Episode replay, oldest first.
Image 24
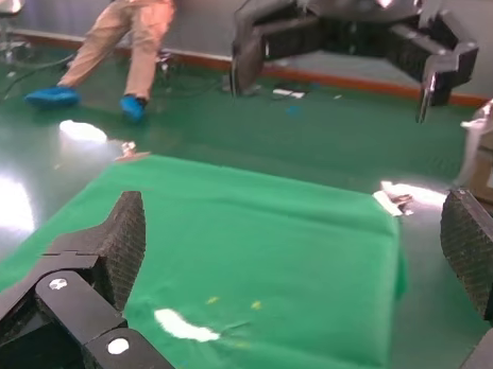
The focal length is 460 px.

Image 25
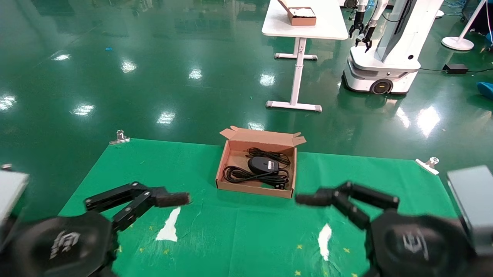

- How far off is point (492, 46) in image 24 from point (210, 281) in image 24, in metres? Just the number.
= 2.68
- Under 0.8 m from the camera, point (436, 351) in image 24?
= No.
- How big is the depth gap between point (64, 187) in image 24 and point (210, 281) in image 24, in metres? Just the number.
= 1.54
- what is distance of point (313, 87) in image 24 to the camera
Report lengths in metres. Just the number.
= 3.26
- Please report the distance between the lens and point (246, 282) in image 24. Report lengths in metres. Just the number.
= 0.69
